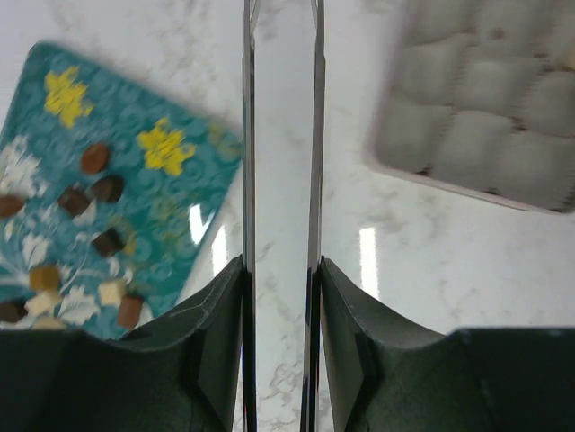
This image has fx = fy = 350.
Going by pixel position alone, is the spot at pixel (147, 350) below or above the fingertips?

below

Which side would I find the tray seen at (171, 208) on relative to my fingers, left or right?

left

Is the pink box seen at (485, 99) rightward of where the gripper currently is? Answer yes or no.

yes

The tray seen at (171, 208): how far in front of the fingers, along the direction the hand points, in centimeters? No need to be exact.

18 centimeters

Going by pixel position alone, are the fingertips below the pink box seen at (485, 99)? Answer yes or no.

yes

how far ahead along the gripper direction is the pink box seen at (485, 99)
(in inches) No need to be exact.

8 inches

